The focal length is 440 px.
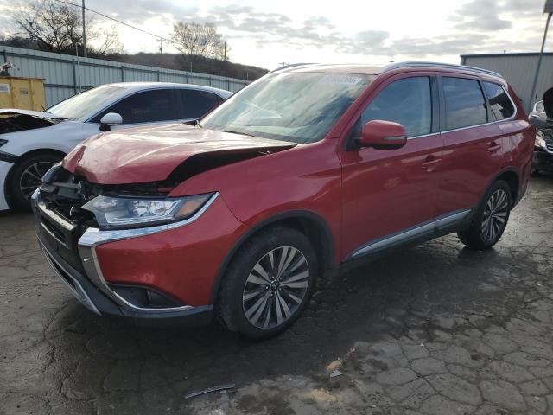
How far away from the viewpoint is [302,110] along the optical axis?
3346 mm

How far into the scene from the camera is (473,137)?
4105 mm

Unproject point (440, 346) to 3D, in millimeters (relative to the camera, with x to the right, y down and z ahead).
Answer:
(1107, 937, 2990)

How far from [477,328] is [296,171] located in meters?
1.81

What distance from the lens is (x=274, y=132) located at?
3.23 metres

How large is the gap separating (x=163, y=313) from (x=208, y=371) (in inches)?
19.7

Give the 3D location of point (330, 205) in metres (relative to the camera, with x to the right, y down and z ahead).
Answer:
(0.36, -0.01, 2.97)

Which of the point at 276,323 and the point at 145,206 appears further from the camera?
the point at 276,323

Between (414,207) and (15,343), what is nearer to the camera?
(15,343)

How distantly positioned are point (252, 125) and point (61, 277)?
1738mm

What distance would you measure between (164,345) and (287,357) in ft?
2.64

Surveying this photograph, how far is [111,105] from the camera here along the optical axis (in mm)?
5973

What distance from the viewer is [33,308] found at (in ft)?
10.8

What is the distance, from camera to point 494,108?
4555mm

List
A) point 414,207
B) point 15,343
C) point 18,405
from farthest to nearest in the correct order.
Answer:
point 414,207 → point 15,343 → point 18,405

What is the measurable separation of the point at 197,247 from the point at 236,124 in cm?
152

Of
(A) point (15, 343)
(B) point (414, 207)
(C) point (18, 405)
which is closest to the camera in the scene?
(C) point (18, 405)

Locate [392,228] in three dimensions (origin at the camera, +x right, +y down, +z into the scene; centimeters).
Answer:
(92, 17, 350)

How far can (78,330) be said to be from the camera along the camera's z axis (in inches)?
118

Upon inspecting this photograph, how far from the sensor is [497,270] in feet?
14.4

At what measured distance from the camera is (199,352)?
2.82m

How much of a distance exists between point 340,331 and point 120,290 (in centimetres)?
154

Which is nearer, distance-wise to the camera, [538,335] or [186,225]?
[186,225]
